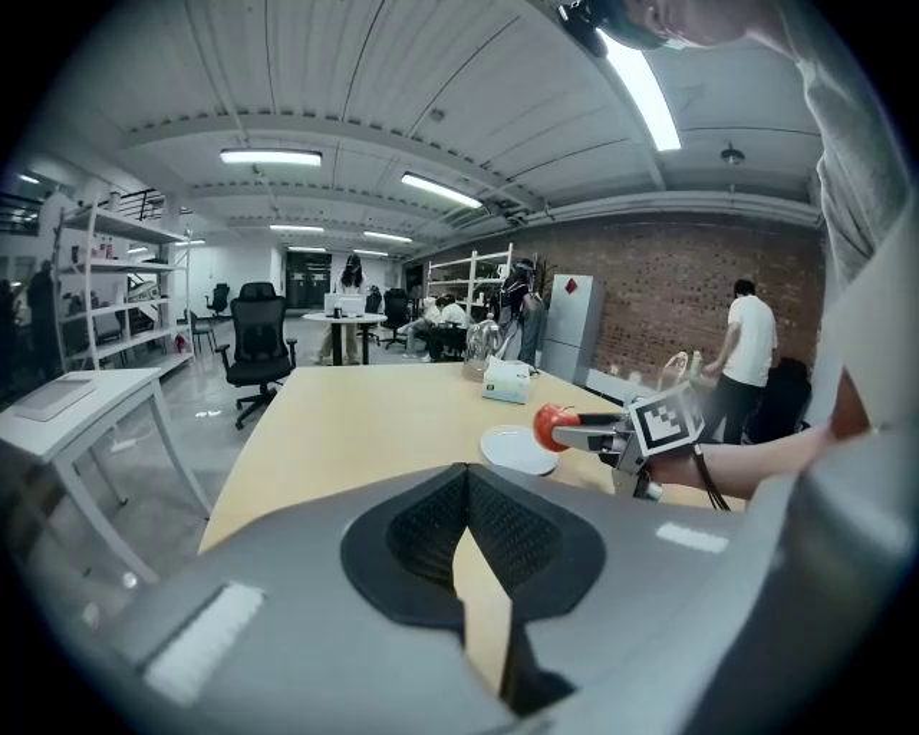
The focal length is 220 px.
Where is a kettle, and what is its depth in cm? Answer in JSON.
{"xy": [483, 338], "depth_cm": 74.5}
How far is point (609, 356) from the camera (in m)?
2.519
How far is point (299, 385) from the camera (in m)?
0.527
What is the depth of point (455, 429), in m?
0.449
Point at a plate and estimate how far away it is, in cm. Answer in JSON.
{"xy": [511, 448], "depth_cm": 38.9}
